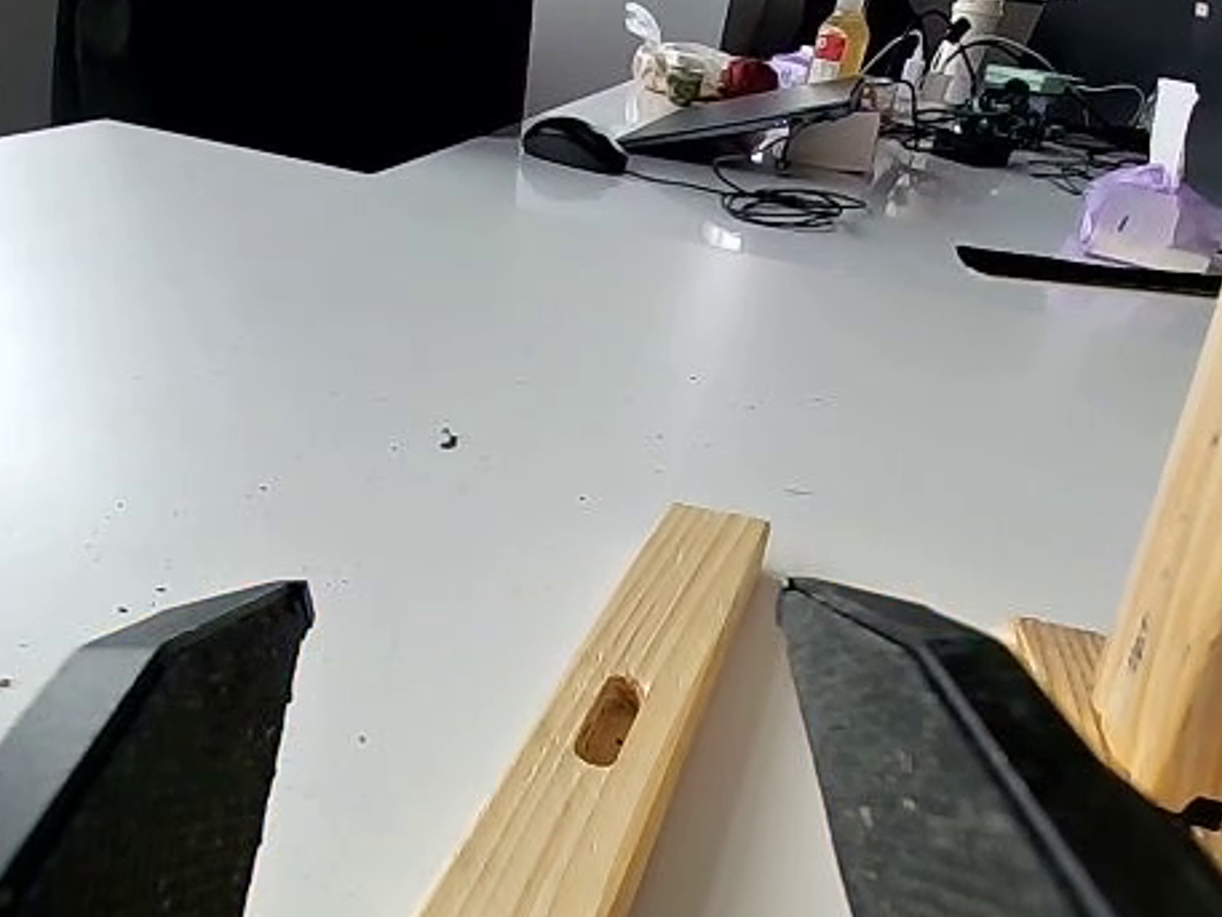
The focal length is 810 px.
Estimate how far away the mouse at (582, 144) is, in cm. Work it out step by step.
True size ≈ 10.0 cm
Edge pixels: (527, 130), (625, 155)
Size in the image = sqrt((625 - 527)^2 + (155 - 130)^2) = 101 px
Distance = focal length * true size / size in the image = 810 * 10.0 / 101 = 80.2 cm
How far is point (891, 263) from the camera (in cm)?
62.1
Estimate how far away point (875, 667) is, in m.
0.08
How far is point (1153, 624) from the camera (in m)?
0.18
